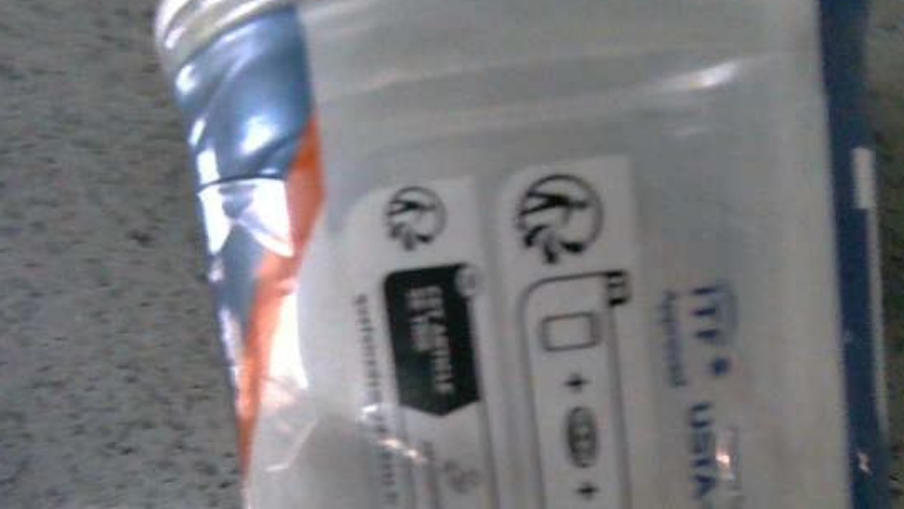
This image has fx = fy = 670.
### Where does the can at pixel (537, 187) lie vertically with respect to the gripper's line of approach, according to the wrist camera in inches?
Up: 2.0 in.

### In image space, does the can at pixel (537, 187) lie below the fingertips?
No.

